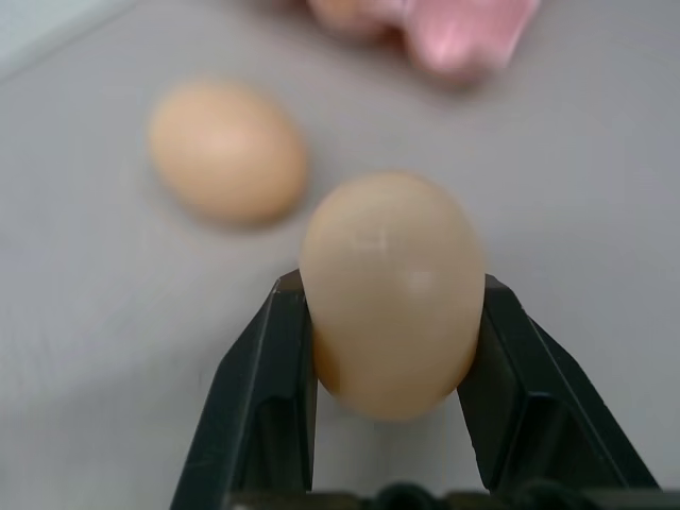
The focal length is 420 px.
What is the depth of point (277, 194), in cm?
12.0
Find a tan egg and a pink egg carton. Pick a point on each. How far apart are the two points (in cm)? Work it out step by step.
Tan egg: at (393, 259), depth ~ 7.1 cm
Pink egg carton: at (459, 39), depth ~ 16.3 cm
Gap in the image plane ~ 9.4 cm
Depth gap = 16.3 - 7.1 = 9.2 cm
Straight-line distance = sqrt(gap in the image plane**2 + depth gap**2) = sqrt(9.4**2 + 9.2**2) = 13.2 cm
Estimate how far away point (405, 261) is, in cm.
7.1
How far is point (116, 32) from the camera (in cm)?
17.5
